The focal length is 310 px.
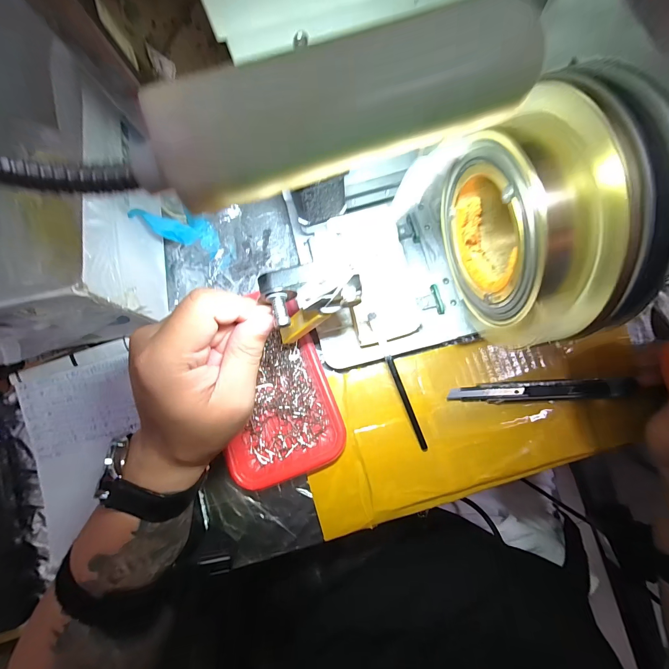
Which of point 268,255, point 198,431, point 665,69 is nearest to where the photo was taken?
point 665,69

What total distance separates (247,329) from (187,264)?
188 mm

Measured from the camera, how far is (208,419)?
185 mm

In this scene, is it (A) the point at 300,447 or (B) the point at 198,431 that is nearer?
(B) the point at 198,431

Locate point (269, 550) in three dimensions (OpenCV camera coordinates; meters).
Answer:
(-0.057, 0.189, 0.274)

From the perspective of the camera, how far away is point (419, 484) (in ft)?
0.895

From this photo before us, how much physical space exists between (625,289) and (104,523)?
0.315 m

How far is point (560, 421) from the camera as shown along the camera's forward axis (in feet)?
0.917

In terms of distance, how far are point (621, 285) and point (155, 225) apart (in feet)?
1.036

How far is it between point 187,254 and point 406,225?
0.748 feet

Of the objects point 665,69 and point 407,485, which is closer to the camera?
point 665,69

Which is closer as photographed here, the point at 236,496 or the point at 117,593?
the point at 117,593

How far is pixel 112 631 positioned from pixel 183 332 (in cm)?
22.3

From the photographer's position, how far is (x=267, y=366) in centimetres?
29.8

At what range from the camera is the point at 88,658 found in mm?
210

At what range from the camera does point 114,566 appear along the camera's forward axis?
20.9 centimetres

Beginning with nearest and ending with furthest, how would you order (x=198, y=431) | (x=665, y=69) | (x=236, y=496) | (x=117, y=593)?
(x=665, y=69) < (x=198, y=431) < (x=117, y=593) < (x=236, y=496)

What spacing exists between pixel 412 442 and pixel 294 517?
0.124 m

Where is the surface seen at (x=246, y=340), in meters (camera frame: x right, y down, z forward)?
(-0.054, 0.004, 0.190)

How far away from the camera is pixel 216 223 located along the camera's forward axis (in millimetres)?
333

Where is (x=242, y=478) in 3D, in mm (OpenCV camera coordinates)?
(-79, 123, 267)

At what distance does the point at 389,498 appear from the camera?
273 mm

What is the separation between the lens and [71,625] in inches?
8.35
